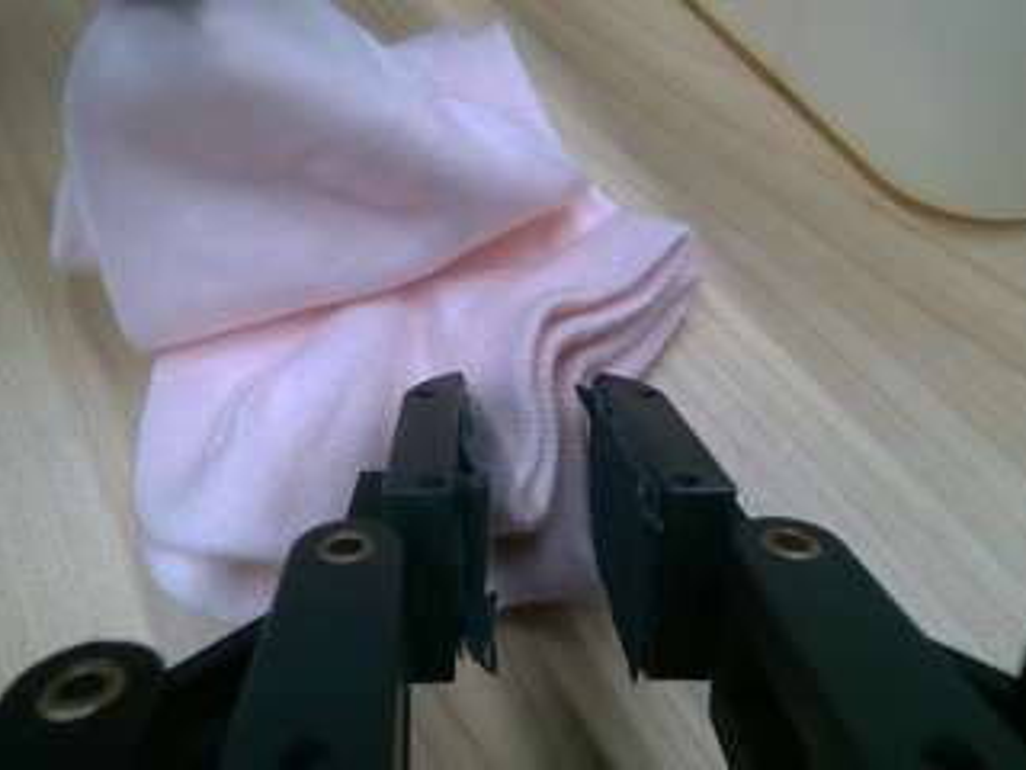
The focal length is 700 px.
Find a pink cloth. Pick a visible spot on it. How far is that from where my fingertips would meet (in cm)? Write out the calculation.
Where the fingertips would meet: at (525, 425), depth ≈ 11.2 cm
Pink cloth: at (344, 232), depth ≈ 9.9 cm
Ahead = object depth - fingertip depth = 9.9 - 11.2 = -1.3 cm
Right of the fingertips ≈ -2.7 cm
Down from the fingertips ≈ -2.8 cm
Distance = √(ahead² + right² + down²) = √((-1.3)² + (-2.7)² + (-2.8)²) = 4.1 cm
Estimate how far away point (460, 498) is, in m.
0.072
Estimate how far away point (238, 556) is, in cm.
8.8
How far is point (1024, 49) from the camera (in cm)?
10.5
